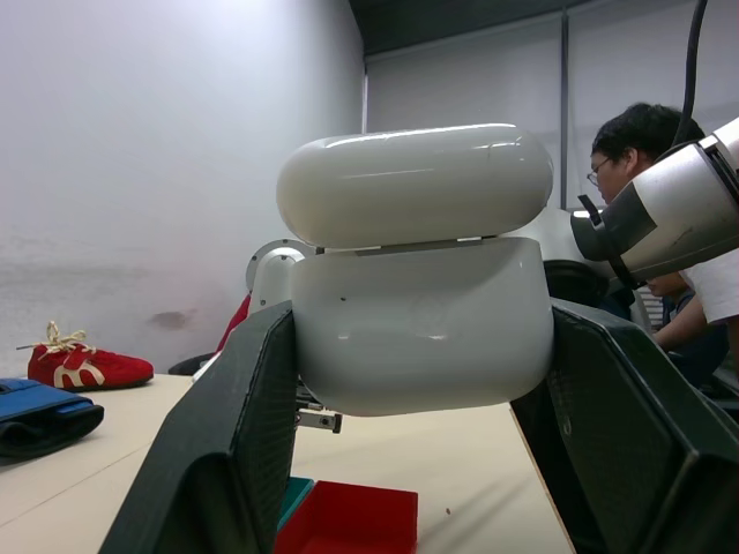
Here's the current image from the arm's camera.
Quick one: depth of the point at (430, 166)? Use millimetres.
approximately 81mm

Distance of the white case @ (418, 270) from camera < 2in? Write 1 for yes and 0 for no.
0

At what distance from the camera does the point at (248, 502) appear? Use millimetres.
approximately 63mm

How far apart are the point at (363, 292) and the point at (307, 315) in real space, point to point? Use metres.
approximately 0.012m

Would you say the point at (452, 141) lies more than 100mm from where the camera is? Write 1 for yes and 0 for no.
0

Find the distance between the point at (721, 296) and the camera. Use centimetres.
approximately 82.7cm

